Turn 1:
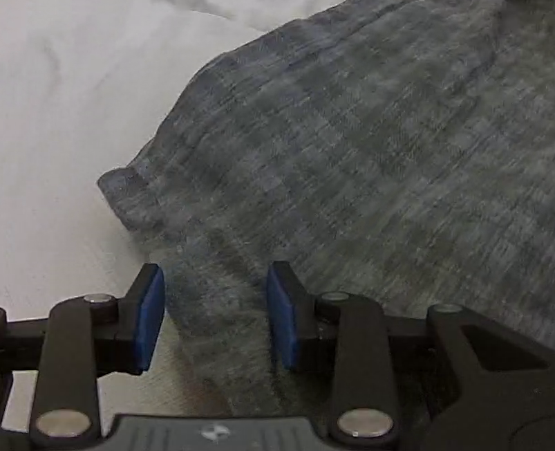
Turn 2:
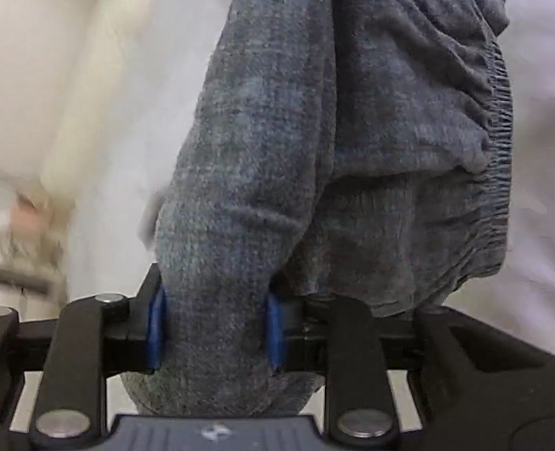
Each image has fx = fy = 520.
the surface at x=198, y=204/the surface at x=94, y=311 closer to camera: The surface at x=94, y=311.
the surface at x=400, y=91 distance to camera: 15 centimetres.
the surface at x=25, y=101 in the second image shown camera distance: 149 centimetres.
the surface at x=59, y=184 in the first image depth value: 27 centimetres.
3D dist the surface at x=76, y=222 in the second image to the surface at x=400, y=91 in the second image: 172 centimetres.
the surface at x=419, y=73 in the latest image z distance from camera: 16 centimetres.
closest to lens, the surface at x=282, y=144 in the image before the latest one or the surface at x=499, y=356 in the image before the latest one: The surface at x=499, y=356 in the image before the latest one.
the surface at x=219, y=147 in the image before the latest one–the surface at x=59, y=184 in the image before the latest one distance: 12 centimetres.
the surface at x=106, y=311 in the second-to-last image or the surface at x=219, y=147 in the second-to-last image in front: The surface at x=106, y=311 in the second-to-last image.
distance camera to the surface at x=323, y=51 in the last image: 12 centimetres.
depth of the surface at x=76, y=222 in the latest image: 171 centimetres.
